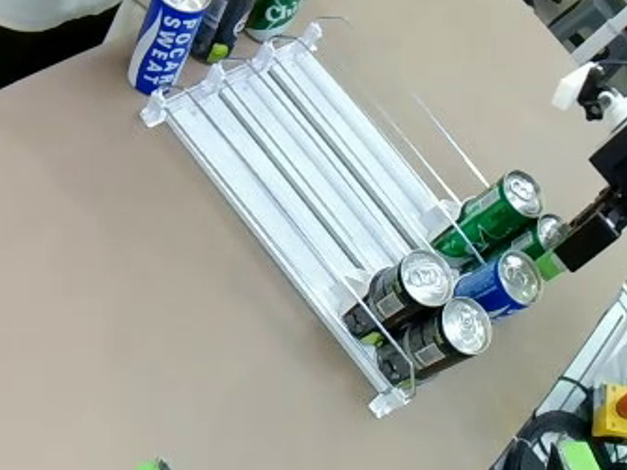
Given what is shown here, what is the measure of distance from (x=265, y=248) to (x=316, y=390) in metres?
0.144

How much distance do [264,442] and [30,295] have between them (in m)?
0.239

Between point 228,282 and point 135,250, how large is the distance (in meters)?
0.091

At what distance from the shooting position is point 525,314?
0.761 metres

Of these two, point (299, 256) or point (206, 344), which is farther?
point (299, 256)

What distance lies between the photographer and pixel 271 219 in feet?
2.160

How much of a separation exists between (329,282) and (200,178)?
0.162m

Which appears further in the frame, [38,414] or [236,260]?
[236,260]

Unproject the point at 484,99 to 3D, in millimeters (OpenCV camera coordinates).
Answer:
(232, -186, 892)

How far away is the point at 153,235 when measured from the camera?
0.608 metres

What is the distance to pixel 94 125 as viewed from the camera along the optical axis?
0.629 meters

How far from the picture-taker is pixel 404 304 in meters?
0.555

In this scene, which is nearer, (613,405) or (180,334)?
(180,334)

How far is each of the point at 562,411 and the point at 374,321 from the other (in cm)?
47.8

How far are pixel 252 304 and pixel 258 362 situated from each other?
2.17 inches

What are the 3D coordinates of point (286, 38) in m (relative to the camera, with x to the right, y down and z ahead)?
(-0.032, -0.233, 0.778)

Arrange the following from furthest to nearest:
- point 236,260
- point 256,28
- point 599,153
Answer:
point 256,28 > point 236,260 > point 599,153

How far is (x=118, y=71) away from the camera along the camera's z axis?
66.4 cm

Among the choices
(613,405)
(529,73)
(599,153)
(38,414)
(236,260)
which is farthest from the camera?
(529,73)

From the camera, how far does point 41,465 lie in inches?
19.07

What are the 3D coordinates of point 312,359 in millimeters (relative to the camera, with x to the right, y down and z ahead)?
(-1, 115, 624)

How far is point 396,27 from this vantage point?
0.876 metres

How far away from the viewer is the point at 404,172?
761mm
